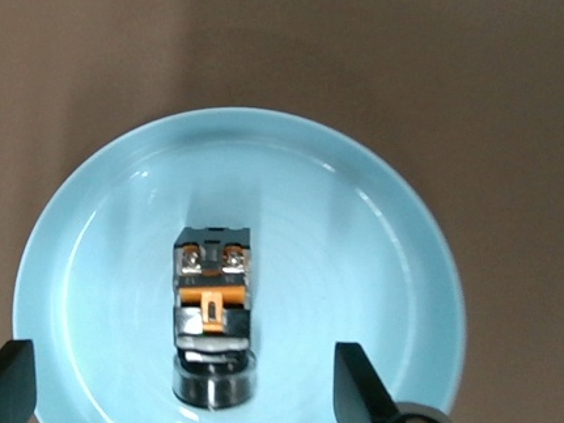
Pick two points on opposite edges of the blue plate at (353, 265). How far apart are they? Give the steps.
True size ~ 18.4 cm
Edge pixels: (15, 297), (461, 297)
Size in the image = 461 - 15 = 446 px
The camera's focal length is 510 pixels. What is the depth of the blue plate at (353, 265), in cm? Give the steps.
Distance = focal length * true size / size in the image = 510 * 18.4 / 446 = 21.0 cm
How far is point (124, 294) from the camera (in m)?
0.23
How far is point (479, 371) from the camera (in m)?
0.22
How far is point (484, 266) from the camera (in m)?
0.22
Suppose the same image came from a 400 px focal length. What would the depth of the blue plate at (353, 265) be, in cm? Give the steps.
Distance = focal length * true size / size in the image = 400 * 18.4 / 446 = 16.5 cm
